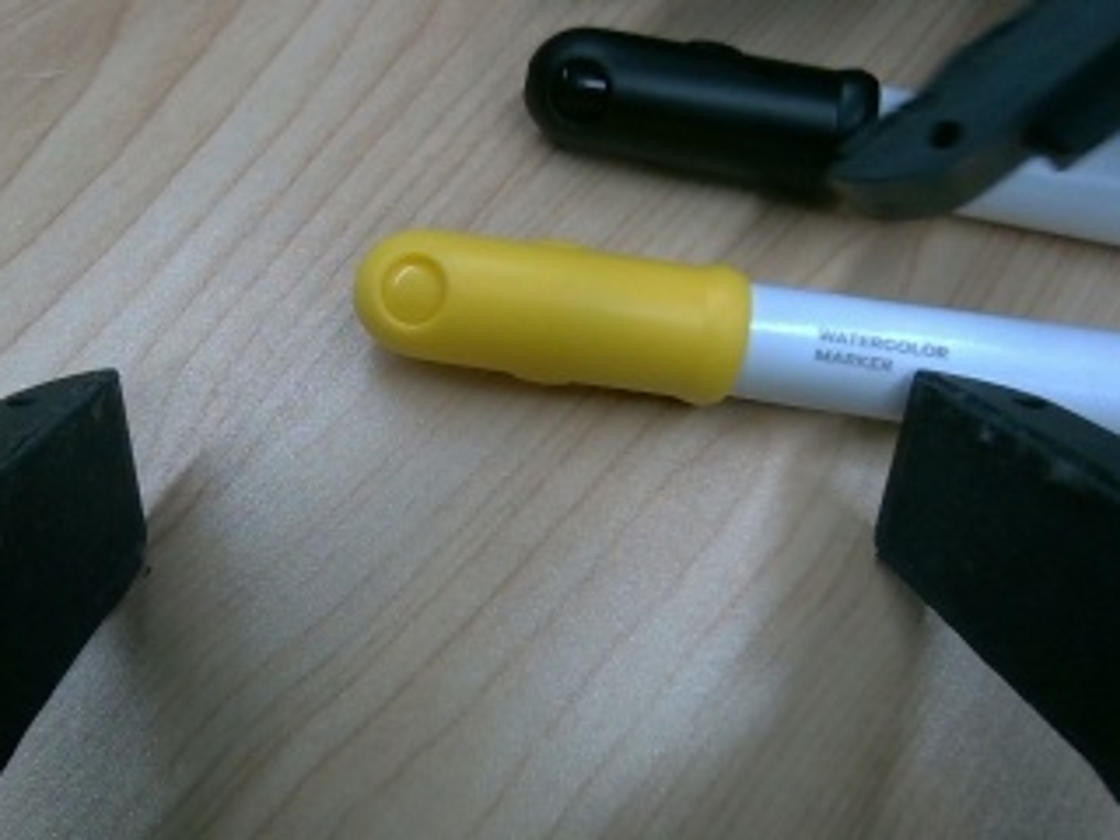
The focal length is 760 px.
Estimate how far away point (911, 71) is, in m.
0.125
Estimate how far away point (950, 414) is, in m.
0.073
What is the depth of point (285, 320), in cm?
10.6
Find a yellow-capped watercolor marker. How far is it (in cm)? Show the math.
Location: (561, 313)
Edge pixels: (772, 399), (786, 288)
Apparent size = √((786 − 772)² + (399 − 288)²) = 112 px
Physical size ≈ 1.4 cm
Depth = focal length × physical size / apparent size = 760 × 1.4 / 112 = 9.5 cm
